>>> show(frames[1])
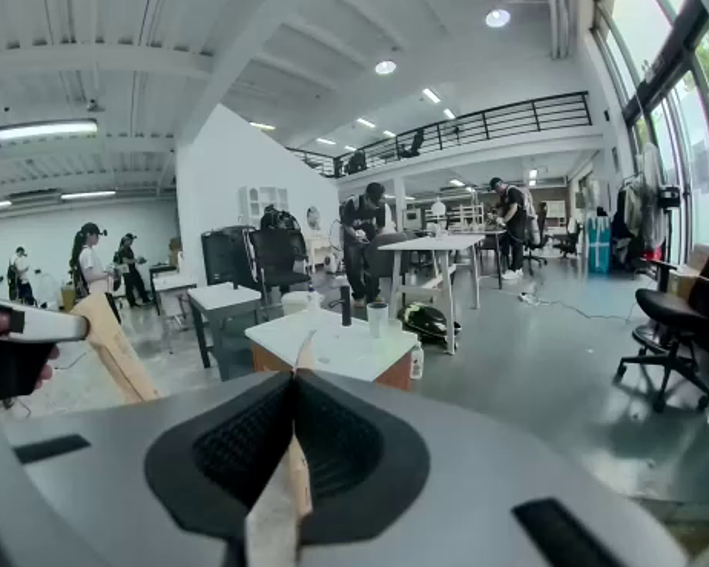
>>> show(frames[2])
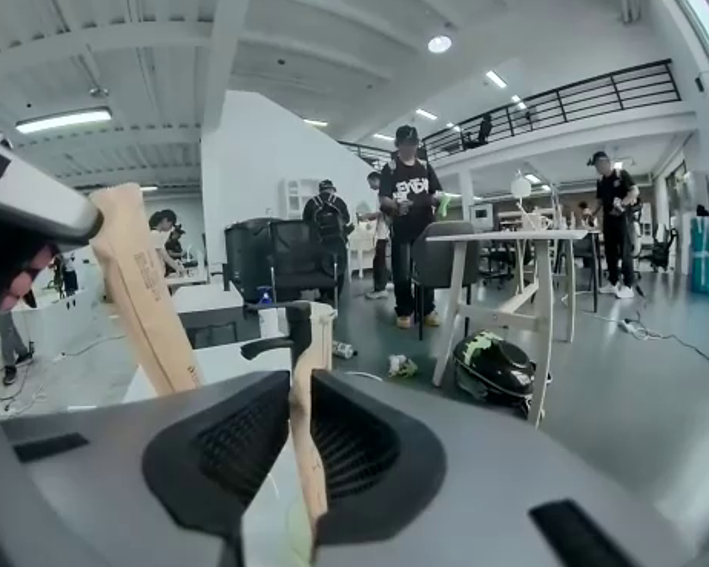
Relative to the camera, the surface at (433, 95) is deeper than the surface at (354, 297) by 2.1m.
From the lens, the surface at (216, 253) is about 2.5m away.
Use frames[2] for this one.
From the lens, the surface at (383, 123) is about 6.3m away.
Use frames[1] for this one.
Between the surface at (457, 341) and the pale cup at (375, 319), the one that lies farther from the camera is the surface at (457, 341).
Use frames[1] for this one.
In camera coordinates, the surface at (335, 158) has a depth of 7.1m.
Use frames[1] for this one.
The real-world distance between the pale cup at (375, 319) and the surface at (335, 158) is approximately 7.6m.
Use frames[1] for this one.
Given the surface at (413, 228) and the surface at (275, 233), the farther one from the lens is the surface at (413, 228).
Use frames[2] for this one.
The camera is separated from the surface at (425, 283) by 1.5m.
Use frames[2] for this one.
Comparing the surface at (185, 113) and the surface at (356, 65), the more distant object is the surface at (356, 65).
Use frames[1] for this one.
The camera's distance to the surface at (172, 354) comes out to 2.0m.
